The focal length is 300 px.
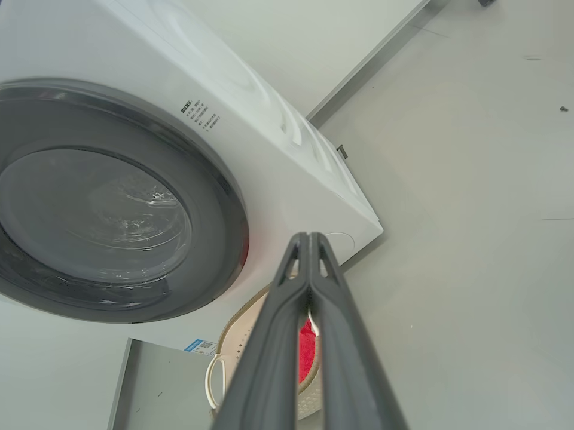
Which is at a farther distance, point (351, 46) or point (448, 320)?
point (351, 46)

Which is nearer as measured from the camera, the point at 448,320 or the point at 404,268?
the point at 448,320

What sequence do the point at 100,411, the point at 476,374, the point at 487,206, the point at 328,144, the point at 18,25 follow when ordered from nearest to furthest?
the point at 18,25 → the point at 476,374 → the point at 487,206 → the point at 328,144 → the point at 100,411

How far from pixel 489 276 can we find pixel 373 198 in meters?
0.31

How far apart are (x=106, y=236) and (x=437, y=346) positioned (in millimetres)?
566

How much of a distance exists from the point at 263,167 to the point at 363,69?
83.4 cm

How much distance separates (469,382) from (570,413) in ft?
0.36

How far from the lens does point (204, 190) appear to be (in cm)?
40.7

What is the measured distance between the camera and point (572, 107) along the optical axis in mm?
453

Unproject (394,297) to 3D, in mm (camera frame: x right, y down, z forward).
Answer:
(192, 148, 527)

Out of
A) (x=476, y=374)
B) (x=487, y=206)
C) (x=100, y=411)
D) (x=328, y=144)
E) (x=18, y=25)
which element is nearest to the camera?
(x=18, y=25)

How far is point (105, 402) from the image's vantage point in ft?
3.52

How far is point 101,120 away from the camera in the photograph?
0.33 m

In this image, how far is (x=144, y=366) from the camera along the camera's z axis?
1.21 meters

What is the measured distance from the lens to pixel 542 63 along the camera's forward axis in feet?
1.75

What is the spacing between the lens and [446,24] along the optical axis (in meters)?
0.82

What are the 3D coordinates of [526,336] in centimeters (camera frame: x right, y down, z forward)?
(30.5, 15.5, 36.0)

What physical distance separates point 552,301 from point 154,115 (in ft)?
1.78

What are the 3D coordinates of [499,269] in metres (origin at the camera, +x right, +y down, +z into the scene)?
(0.312, 0.081, 0.423)

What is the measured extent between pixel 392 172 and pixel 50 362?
128.5 cm

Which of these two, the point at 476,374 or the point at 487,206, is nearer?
the point at 476,374

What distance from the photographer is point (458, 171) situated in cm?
55.9

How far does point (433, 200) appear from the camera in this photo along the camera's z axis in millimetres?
568
